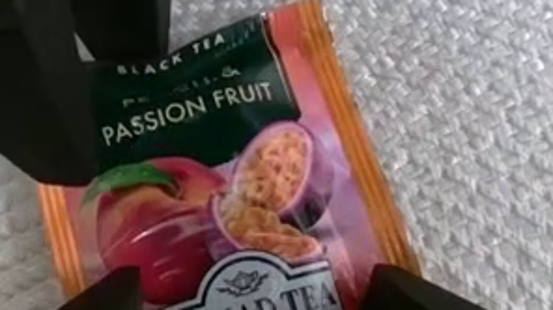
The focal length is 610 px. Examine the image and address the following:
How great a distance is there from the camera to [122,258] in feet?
0.345

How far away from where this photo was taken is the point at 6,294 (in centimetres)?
11.7

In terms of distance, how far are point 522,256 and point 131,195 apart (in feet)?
0.246

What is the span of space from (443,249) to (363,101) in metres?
0.034

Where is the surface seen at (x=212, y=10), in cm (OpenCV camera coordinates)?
(-1.5, -3.2, 13.4)

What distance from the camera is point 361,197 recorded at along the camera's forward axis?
4.39 inches

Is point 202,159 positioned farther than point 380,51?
No

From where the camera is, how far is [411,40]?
0.438 feet

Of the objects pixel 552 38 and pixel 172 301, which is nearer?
pixel 172 301

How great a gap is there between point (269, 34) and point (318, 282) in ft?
0.161

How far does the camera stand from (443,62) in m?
0.131

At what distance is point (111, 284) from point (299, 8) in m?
0.067

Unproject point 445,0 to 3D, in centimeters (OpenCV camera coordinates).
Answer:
(3.6, -3.3, 13.6)

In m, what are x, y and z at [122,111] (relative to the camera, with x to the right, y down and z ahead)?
(-0.030, -0.008, 0.114)

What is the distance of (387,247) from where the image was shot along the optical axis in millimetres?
109

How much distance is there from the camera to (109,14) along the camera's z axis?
0.358 ft

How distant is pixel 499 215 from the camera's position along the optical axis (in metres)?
0.122

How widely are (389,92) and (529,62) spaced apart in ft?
0.094

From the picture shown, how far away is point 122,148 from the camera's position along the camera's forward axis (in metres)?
0.111

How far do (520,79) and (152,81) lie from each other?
0.074 meters

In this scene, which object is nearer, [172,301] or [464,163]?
[172,301]
